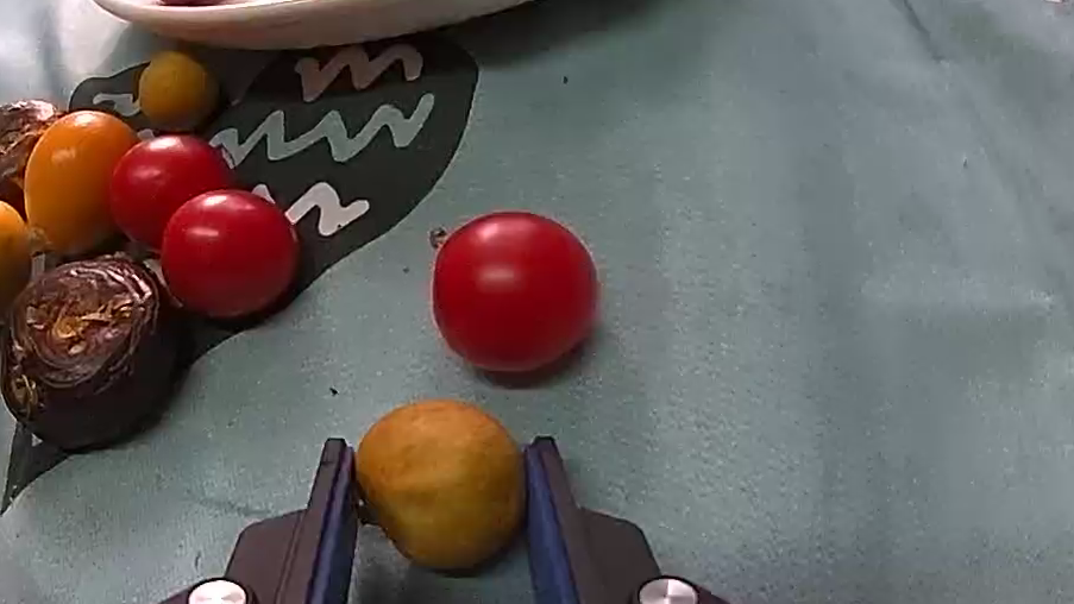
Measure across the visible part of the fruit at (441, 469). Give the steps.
Real size ≈ 2.8 cm
Edges: (441, 400), (441, 572)
Size in pixels = 572 - 400 = 172 px
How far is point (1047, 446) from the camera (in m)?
0.102
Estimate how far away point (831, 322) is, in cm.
13.2
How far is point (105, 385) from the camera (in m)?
0.140
